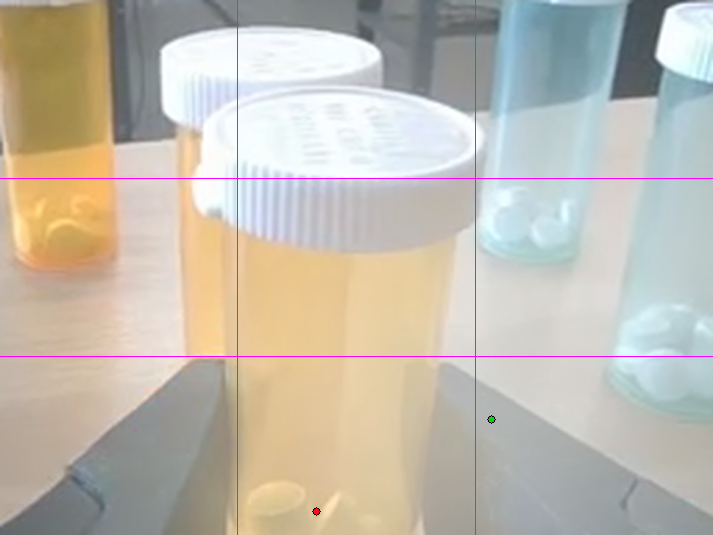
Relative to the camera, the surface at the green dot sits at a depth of 3.5 inches.
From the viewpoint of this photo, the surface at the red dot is 3.7 inches away.
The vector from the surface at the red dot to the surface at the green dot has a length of 0.8 inches.
